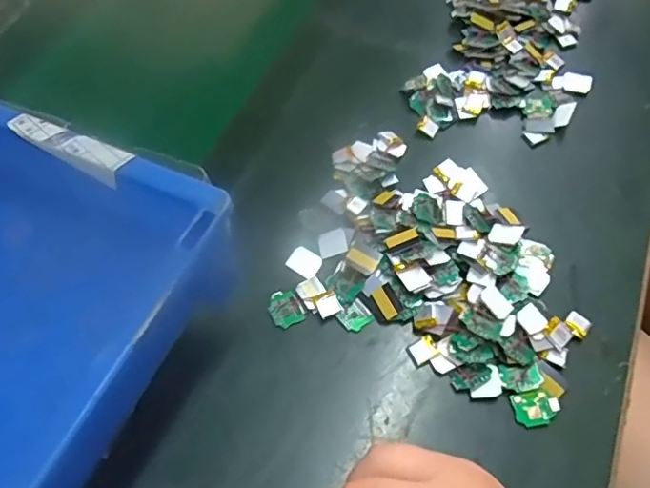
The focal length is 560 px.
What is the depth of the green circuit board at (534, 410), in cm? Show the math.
Edge pixels: (513, 413), (559, 403)
True span ≈ 2.8 cm
Span in the image = sqrt((559 - 513)^2 + (413 - 403)^2) = 47 px
Distance = focal length * true span / span in the image = 560 * 2.8 / 47 = 33.4 cm
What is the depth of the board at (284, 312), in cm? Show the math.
Edge pixels: (276, 291), (293, 324)
True span ≈ 2.5 cm
Span in the image = sqrt((293 - 276)^2 + (324 - 291)^2) = 37 px
Distance = focal length * true span / span in the image = 560 * 2.5 / 37 = 37.8 cm
